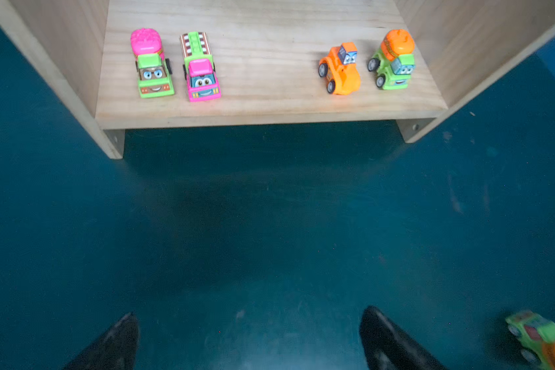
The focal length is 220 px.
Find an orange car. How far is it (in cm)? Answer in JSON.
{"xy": [336, 66], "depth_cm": 22.2}
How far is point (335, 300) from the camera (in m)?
0.226
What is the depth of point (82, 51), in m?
0.181
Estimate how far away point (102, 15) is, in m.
0.222
